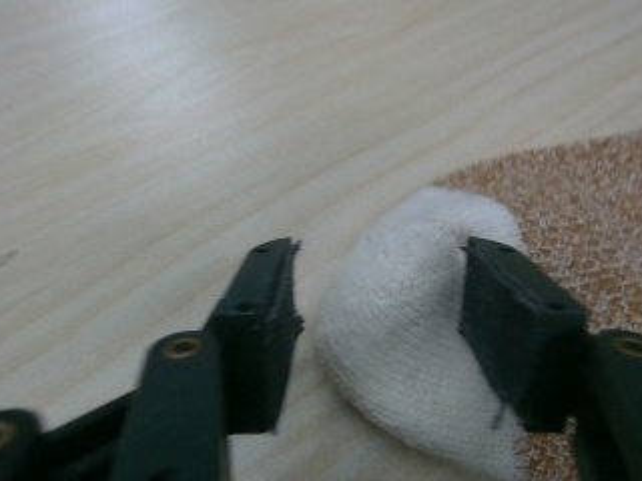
Please tell me the depth of pixel <45, 93> as seen from the camera. Around 176mm.
Say the depth of pixel <460, 221>. I'd say 102mm.
How distant is pixel <129, 303> from pixel <83, 103>? They're about 90mm apart.
